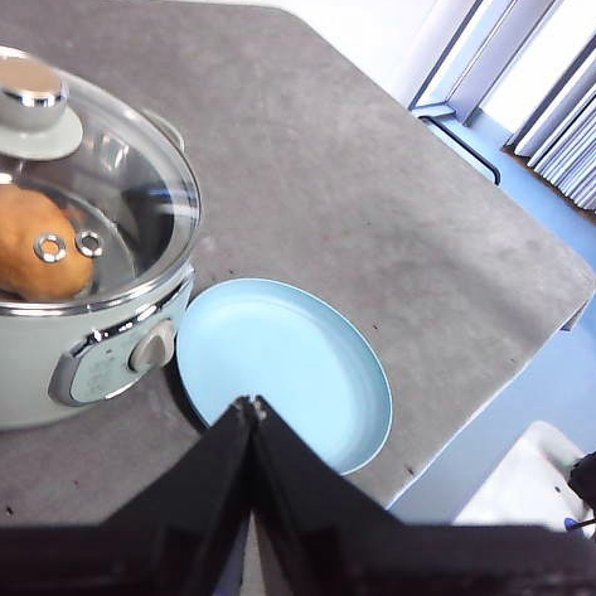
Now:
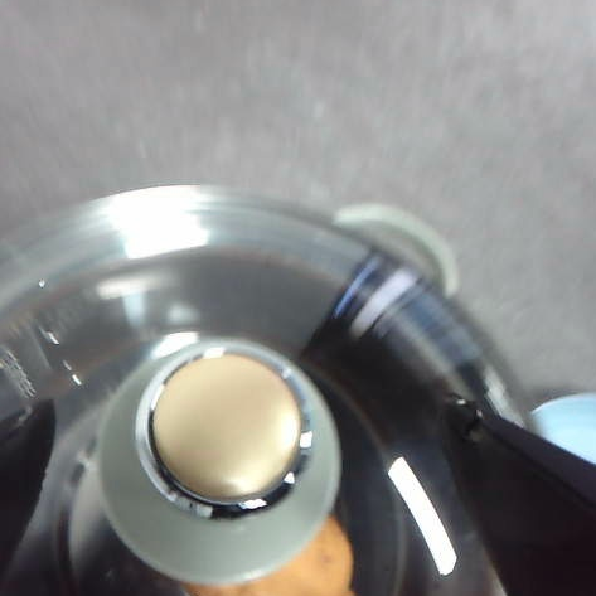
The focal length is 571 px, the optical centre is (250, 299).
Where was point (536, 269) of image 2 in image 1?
[268, 229]
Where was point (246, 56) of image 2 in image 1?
[99, 72]
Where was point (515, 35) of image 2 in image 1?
[288, 116]
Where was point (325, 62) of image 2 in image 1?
[156, 92]
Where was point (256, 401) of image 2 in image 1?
[41, 80]
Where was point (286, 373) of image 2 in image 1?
[60, 81]
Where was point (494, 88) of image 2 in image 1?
[266, 137]
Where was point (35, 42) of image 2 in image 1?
out of view
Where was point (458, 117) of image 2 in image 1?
[238, 144]
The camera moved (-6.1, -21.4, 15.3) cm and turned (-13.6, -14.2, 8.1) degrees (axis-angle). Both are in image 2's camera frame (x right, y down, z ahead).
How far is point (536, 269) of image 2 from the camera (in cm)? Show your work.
Match in image 1: (268, 229)
Lens distortion: small
Without the rotation = (268, 229) rotated by (13.6, 14.2, -8.1) degrees = (398, 66)
Disparity in y = 66 − 269 = -203 px
Pixels from centre = 66 − 299 = -233 px
Depth = (focal length × move down − pixels from centre × move ahead) / disparity = (571 × (-21.4) − (-233) × 15.3) / (-203) = (-12219.4 − (-3564.9)) / (-203) = -8654.5 / (-203) = 42.6 cm
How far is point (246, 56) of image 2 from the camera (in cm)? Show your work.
Match in image 1: (99, 72)
Lens distortion: small
Without the rotation = (99, 72) rotated by (13.6, 14.2, -8.1) degrees = (192, -73)
Disparity in y = -73 − 56 = -129 px
Pixels from centre = -73 − 299 = -372 px
Depth = (focal length × move down − pixels from centre × move ahead) / disparity = (571 × (-21.4) − (-372) × 15.3) / (-129) = (-12219.4 − (-5691.6)) / (-129) = -6527.8 / (-129) = 50.6 cm
